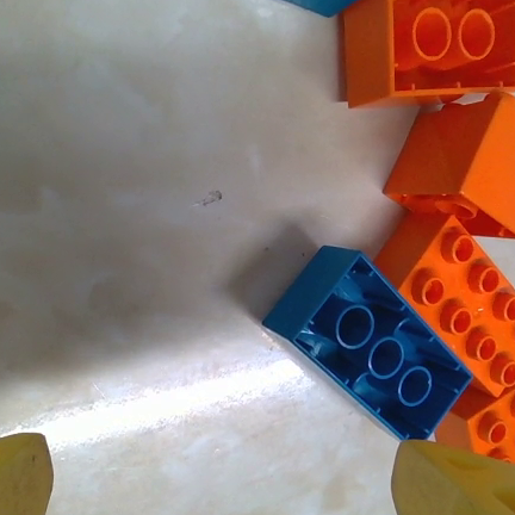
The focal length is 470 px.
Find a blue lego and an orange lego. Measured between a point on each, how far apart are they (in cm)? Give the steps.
Blue lego: pixel (340, 314), depth ≈ 13.1 cm
Orange lego: pixel (433, 261), depth ≈ 14.3 cm
Offset in the image plane ≈ 3.5 cm
Depth offset = 14.3 - 13.1 = 1.2 cm
Total distance = √(offset in the image plane² + depth offset²) = √(3.5² + 1.2²) = 3.7 cm
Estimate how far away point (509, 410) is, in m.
0.166
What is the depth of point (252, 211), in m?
0.139
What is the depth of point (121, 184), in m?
0.125
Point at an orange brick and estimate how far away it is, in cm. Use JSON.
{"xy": [512, 427], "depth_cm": 16.8}
